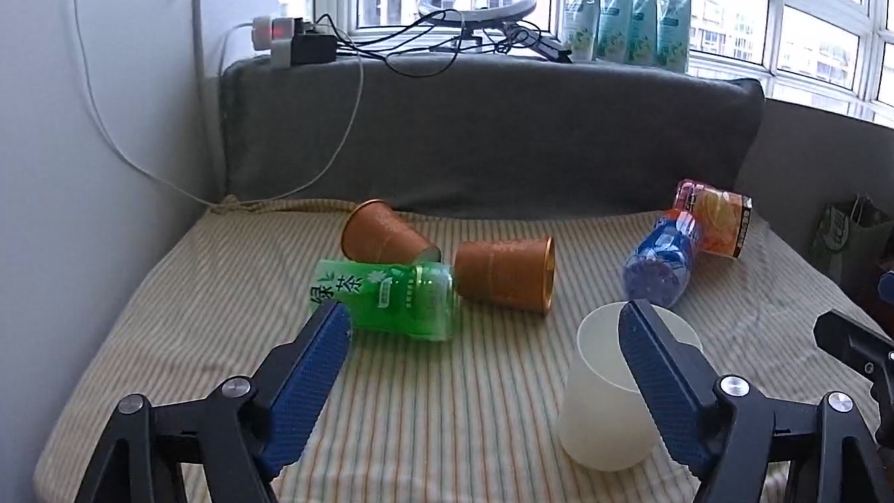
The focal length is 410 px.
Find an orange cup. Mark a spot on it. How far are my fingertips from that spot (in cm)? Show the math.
Where the fingertips would meet: pixel (485, 300), depth ≈ 13.1 cm
Orange cup: pixel (498, 273), depth ≈ 35.1 cm
Ahead = object depth − fingertip depth = 35.1 − 13.1 = 22.0 cm
Right of the fingertips ≈ 1.1 cm
Down from the fingertips ≈ 3.3 cm
Distance = √(ahead² + right² + down²) = √(22.0² + 1.1² + 3.3²) = 22.3 cm
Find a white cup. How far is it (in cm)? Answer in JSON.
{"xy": [605, 427], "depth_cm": 19.7}
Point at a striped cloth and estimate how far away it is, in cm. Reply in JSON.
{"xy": [432, 439], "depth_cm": 24.0}
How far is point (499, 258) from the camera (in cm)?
35.6
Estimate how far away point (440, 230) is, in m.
0.505
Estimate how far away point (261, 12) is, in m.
0.656
